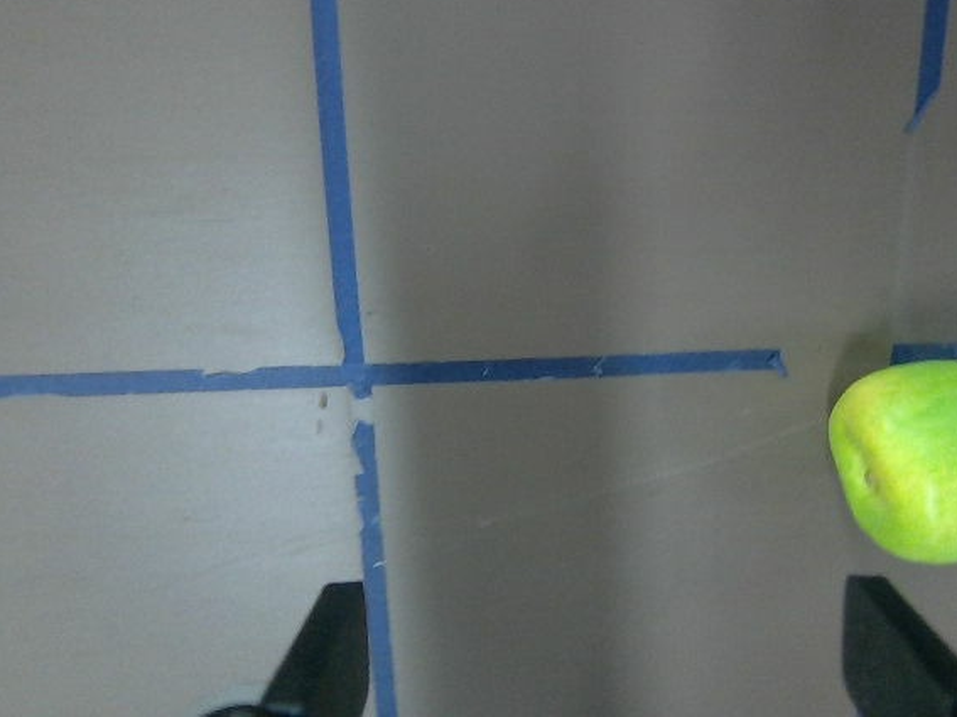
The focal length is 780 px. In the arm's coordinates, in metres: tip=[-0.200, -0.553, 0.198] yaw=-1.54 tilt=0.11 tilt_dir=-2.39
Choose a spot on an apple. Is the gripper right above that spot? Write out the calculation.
Apple: pixel (942, 451)
Where the gripper would land: (541, 372)
Error right in the image ≈ 0.147 m
Error up in the image ≈ -0.023 m
Image right, in the arm's axes = (cos(yaw), sin(yaw)) = (cos(-1.54), sin(-1.54)) = (0.031, -1.000)
Image up, in the arm's axes = (-sin(yaw), cos(yaw)) = (1.000, 0.031)
Move = error right · image right + error up · image up = 0.147 · (0.031, -1.000) + (-0.023) · (1.000, 0.031) = (-0.018, -0.148) m
Target = tip + move = (-0.200, -0.553) + (-0.018, -0.148) = (-0.218, -0.701) m
Length of the move = √((-0.018)² + (-0.148)²) = 0.149 m
Lined up (within 0.02 m)? 0.149 ≥ 0.02, so no
